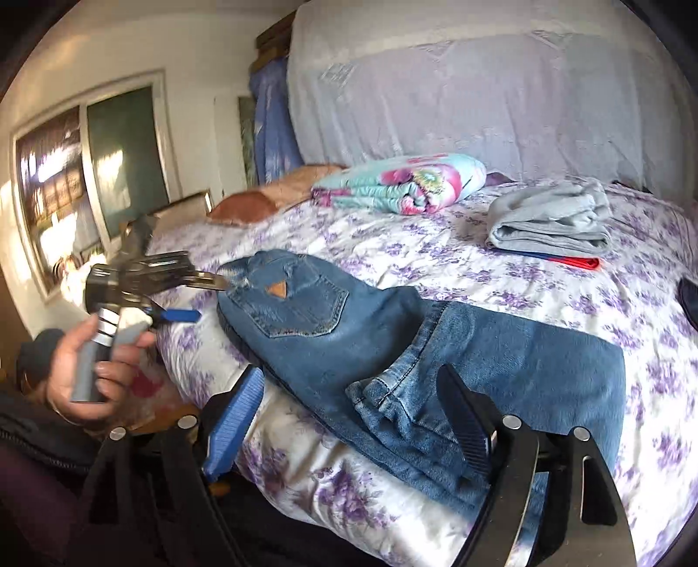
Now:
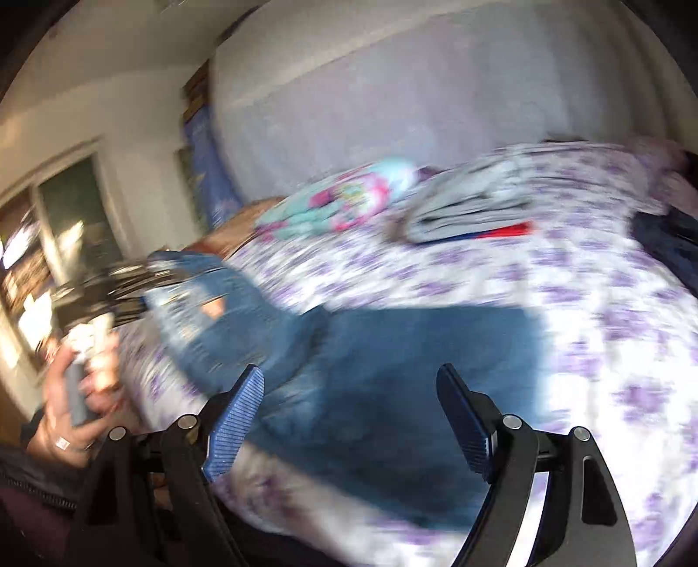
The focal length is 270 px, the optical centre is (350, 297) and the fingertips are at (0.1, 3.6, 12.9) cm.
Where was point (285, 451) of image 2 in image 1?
[372, 446]
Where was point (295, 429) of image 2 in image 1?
[398, 425]
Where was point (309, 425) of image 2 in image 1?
[408, 422]
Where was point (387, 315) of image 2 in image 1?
[497, 318]
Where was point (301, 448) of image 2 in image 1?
[394, 445]
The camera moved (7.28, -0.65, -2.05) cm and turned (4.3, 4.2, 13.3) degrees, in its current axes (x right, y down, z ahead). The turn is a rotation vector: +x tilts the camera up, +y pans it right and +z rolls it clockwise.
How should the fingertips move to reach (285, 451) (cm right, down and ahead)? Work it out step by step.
In image 1: (372, 446)
Lens distortion: too large to triangulate
Depth by eye ≈ 17.0 cm
Right of the camera ≈ -4.8 cm
Down from the camera ≈ 11.2 cm
Offset = (right, down, depth) − fingertips = (-4.8, 11.2, 17.0) − (0.1, 3.6, 12.9) = (-4.9, 7.6, 4.1) cm
Between the fingers? no
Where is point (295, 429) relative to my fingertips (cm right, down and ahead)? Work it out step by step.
In image 1: (398, 425)
Lens distortion: too large to triangulate
Depth by eye ≈ 17.7 cm
Right of the camera ≈ -4.0 cm
Down from the camera ≈ 9.6 cm
Offset = (right, down, depth) − fingertips = (-4.0, 9.6, 17.7) − (0.1, 3.6, 12.9) = (-4.1, 6.0, 4.8) cm
Between the fingers? no
